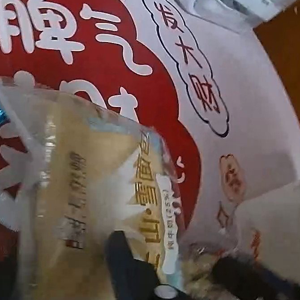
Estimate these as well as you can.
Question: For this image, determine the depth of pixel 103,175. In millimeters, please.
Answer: 129 millimeters

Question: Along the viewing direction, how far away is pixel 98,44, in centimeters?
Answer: 22 centimeters

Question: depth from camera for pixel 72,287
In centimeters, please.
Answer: 9 centimeters

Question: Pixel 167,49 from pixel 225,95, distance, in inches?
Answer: 4 inches

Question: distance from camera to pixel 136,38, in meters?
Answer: 0.27 meters

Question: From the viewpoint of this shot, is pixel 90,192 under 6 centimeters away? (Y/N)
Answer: N

